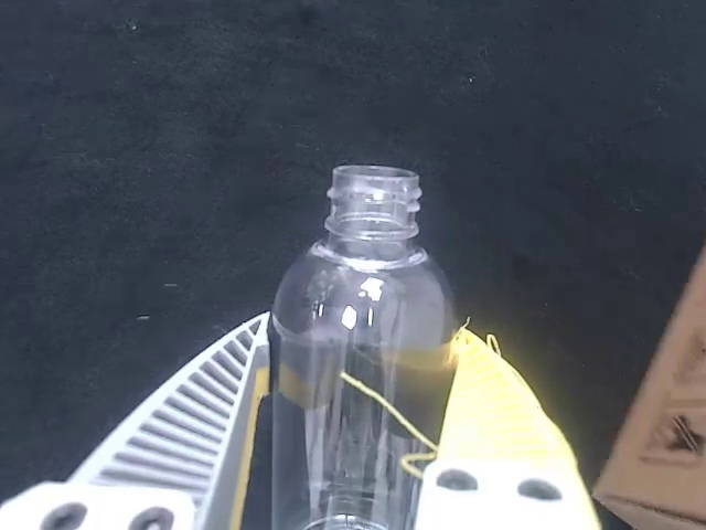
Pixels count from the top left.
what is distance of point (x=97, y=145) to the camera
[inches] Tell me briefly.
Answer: Point (x=97, y=145) appears at a camera distance of 7 in.
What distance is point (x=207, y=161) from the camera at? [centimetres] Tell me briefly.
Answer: The camera is separated from point (x=207, y=161) by 18 cm.
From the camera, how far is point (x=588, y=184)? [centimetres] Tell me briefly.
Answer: The camera is separated from point (x=588, y=184) by 21 cm.
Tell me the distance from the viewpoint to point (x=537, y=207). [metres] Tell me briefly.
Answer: The estimated depth of point (x=537, y=207) from the camera is 0.20 m.
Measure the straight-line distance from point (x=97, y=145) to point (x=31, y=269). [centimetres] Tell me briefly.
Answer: The real-world distance between point (x=97, y=145) and point (x=31, y=269) is approximately 5 cm.
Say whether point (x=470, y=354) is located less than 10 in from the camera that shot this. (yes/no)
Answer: Yes
